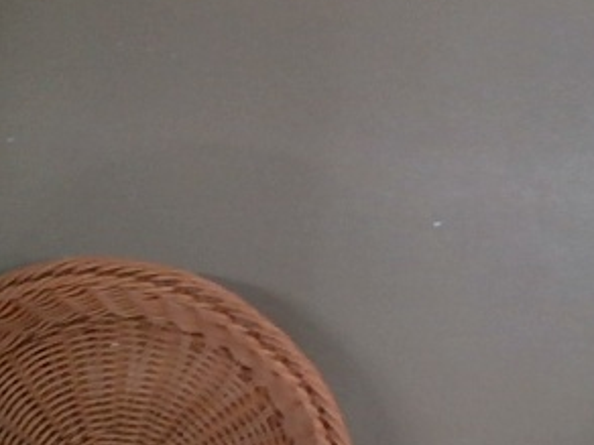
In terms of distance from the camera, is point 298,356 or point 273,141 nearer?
point 298,356

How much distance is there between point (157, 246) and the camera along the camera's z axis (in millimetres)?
496

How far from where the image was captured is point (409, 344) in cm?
48.7

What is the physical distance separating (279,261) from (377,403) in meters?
0.108

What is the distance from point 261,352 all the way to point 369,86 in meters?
0.177

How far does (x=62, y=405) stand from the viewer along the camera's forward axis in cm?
48.6

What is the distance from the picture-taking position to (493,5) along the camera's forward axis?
48.5cm

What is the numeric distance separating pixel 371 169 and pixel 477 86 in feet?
0.273

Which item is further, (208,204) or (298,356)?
(208,204)

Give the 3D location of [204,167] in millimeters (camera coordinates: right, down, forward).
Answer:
(-56, -33, 495)

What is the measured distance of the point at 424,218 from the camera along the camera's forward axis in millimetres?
487

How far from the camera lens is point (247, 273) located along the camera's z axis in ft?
1.615

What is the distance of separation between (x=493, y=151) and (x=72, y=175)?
10.23 inches

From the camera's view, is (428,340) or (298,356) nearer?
(298,356)

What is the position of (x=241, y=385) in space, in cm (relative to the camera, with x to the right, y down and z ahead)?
(-3.3, 9.9, 47.8)

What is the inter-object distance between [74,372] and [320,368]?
0.149m

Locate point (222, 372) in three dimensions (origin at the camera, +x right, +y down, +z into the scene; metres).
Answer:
(-0.044, 0.091, 0.478)

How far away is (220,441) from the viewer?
475mm

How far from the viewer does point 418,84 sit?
488 mm

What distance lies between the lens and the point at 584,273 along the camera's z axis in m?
0.481

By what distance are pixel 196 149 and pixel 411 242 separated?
0.145m
